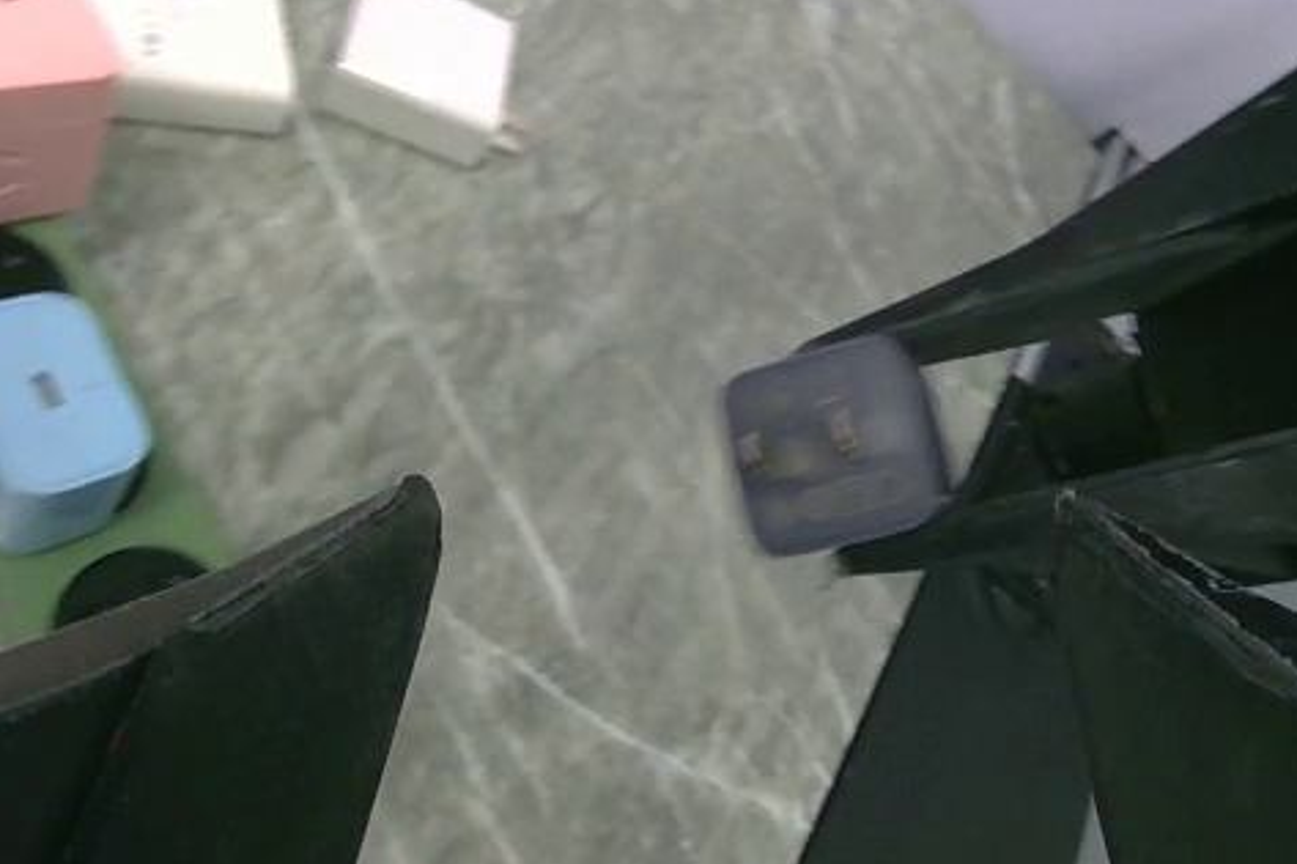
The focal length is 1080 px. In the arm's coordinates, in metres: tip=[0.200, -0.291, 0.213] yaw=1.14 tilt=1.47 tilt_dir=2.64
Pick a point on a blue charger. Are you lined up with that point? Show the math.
Blue charger: pixel (39, 421)
Going straight down, the gripper lands at: (329, 773)
Offset right in the image ≈ -0.089 m
Offset up in the image ≈ 0.042 m
Image right, in the arm's axes = (cos(yaw), sin(yaw)) = (cos(1.14), sin(1.14)) = (0.418, 0.909)
Image up, in the arm's axes = (-sin(yaw), cos(yaw)) = (-0.909, 0.418)
Move = offset right × image right + offset up × image up = -0.089 × (0.418, 0.909) + 0.042 × (-0.909, 0.418) = (-0.075, -0.063) m
New position = tip + move = (0.200, -0.291) + (-0.075, -0.063) = (0.125, -0.354) m
Distance to move = √((-0.075)² + (-0.063)²) = 0.098 m
Lined up (within 0.02 m)? 0.098 ≥ 0.02, so no
